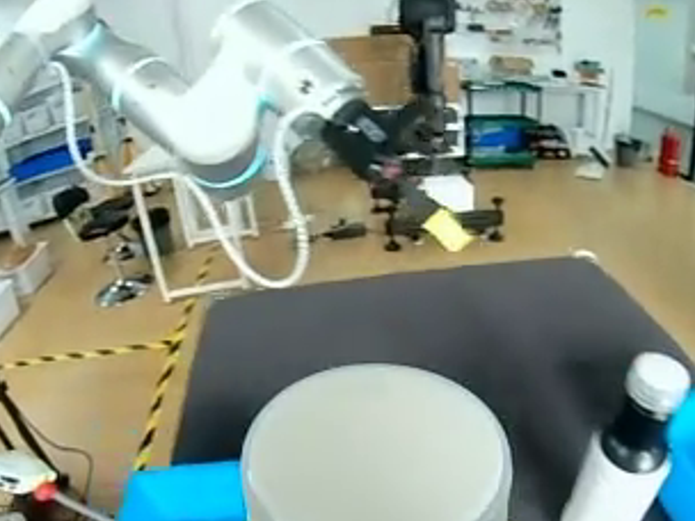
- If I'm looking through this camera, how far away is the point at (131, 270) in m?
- 2.70 m.
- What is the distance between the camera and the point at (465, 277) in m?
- 0.78 m.
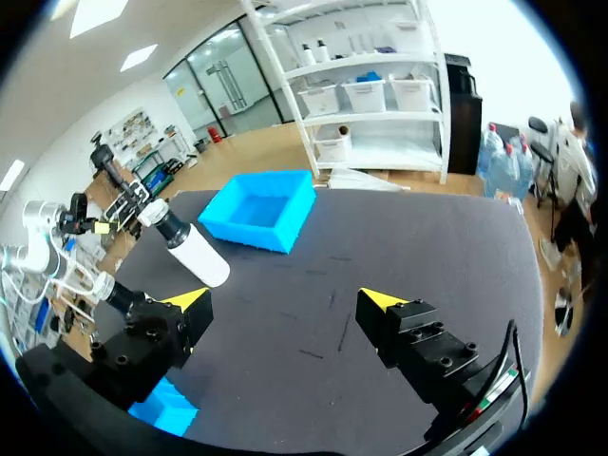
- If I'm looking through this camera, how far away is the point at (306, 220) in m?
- 0.41 m.
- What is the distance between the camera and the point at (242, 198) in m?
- 0.54 m.
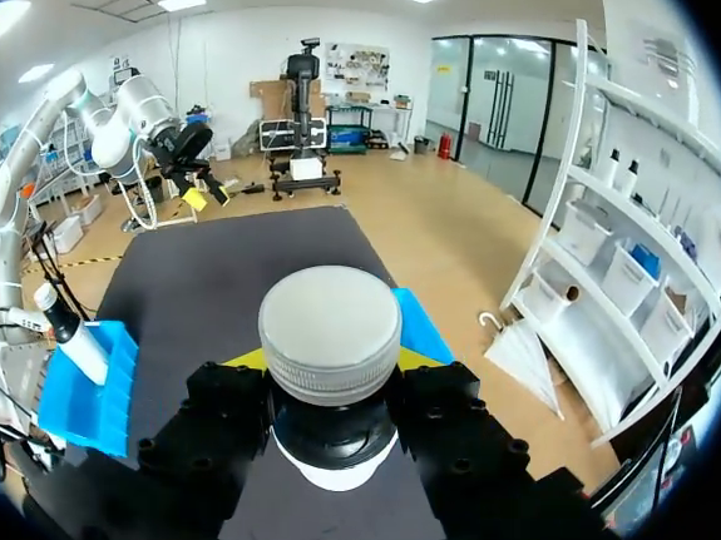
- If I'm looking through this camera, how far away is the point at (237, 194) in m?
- 2.48 m.
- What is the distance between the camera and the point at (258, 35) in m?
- 2.55 m.
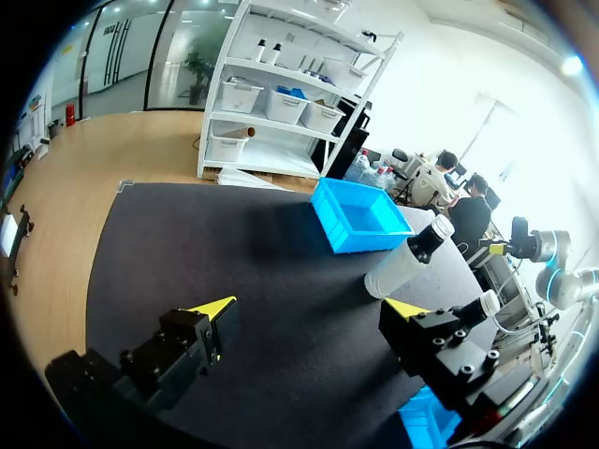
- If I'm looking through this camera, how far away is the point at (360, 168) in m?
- 1.97 m.
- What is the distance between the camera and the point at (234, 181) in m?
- 1.38 m.
